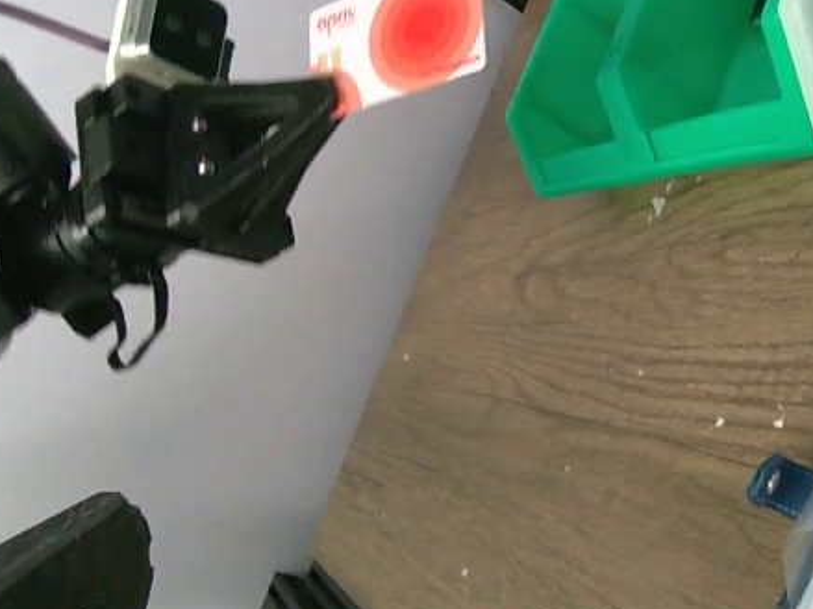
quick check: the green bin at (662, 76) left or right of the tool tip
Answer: Right
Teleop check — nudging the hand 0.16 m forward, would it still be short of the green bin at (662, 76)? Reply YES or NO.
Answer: YES
